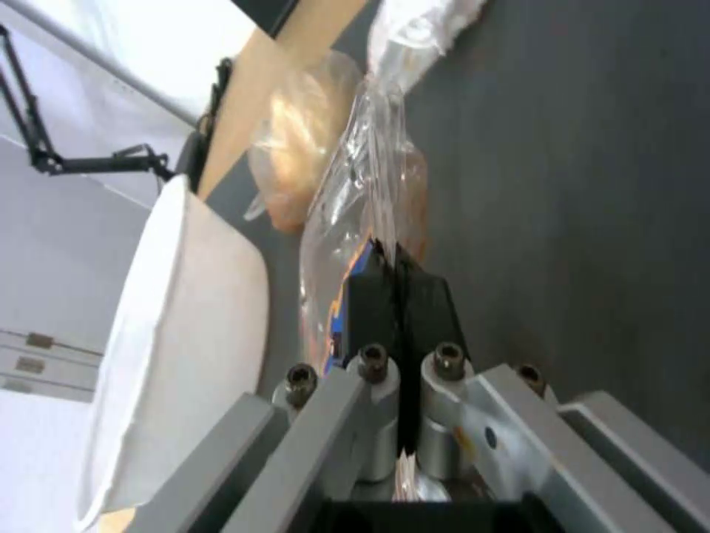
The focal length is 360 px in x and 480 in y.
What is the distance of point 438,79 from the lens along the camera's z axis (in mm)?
212

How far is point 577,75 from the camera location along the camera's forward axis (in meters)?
0.148

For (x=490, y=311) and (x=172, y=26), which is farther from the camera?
(x=172, y=26)

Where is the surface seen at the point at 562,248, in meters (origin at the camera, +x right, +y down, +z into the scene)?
(0.078, -0.005, 0.136)

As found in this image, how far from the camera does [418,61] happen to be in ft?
0.629

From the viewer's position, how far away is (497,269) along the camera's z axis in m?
0.153

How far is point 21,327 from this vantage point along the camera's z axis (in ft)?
2.784

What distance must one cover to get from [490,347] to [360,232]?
0.066 meters

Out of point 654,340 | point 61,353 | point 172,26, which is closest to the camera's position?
point 654,340

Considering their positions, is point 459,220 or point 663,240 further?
point 459,220

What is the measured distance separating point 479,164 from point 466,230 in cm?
2.6

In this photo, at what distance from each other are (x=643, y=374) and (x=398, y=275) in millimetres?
79

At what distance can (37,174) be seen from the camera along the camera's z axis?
0.986 m

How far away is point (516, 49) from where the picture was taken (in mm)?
175

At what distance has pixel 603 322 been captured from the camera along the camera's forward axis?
4.75 inches

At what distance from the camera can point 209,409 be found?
0.878 ft

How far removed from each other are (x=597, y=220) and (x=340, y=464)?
4.52 inches

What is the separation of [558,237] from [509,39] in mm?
88

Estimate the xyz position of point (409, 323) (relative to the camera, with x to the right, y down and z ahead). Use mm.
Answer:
(16, 13, 107)

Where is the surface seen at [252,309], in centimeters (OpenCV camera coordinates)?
(-8.7, 2.7, 30.2)

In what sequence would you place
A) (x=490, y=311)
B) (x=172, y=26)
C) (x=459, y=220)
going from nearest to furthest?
(x=490, y=311) → (x=459, y=220) → (x=172, y=26)

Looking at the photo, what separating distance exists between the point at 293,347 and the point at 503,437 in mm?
211

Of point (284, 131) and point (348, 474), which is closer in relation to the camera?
point (348, 474)
